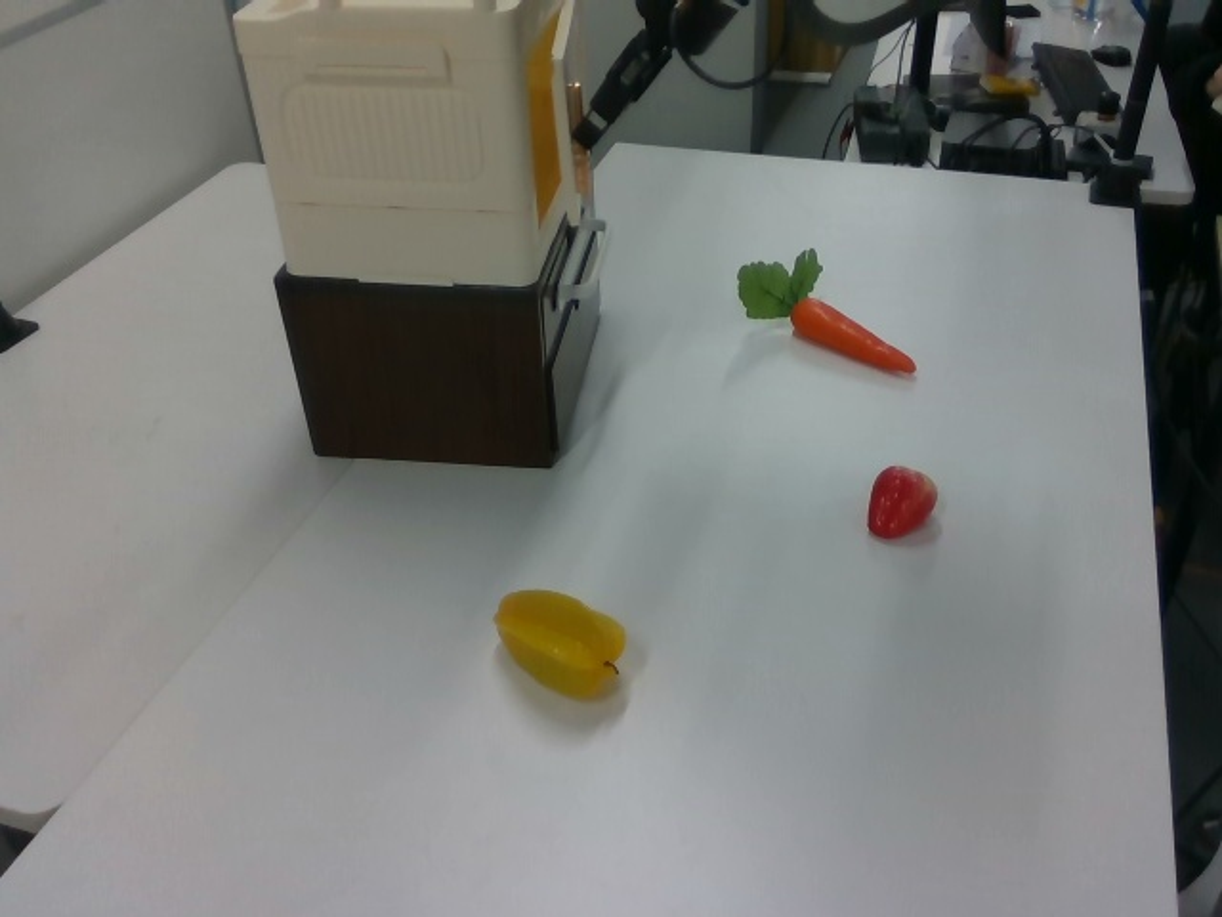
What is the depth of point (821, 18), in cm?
82.7
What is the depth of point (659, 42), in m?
0.960
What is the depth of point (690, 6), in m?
0.939
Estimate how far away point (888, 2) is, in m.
0.809
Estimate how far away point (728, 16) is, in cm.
95.7
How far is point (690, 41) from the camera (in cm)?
95.9
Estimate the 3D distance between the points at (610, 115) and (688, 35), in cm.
9.6
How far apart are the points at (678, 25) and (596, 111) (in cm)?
11.3
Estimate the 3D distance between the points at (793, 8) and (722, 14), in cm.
11.5
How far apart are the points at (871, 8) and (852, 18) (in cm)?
1.4
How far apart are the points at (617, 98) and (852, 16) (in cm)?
23.1
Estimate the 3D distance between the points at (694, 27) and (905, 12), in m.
0.196
